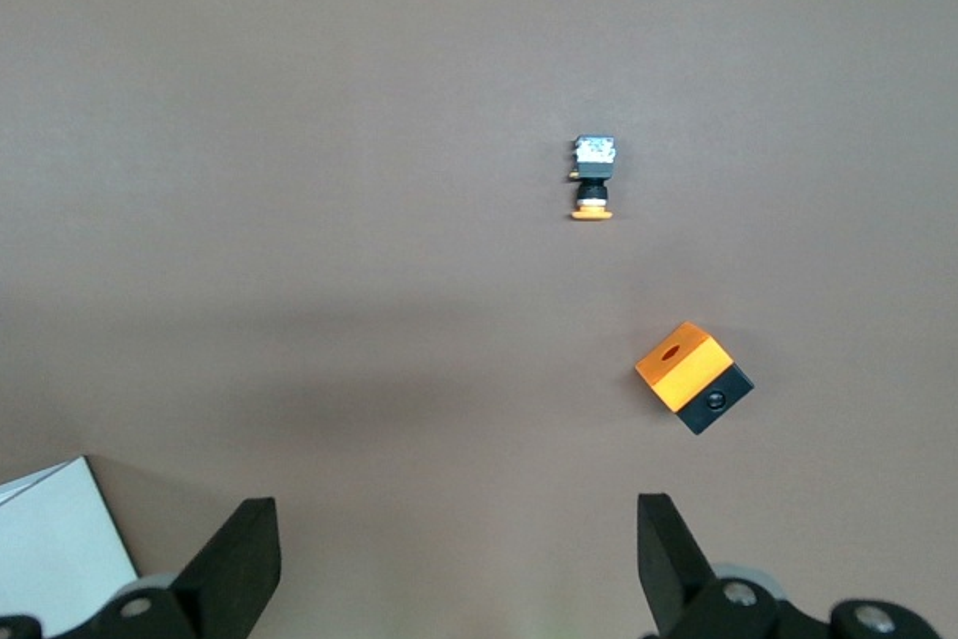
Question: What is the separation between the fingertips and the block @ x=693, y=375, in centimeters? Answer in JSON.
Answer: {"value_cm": 43.3}

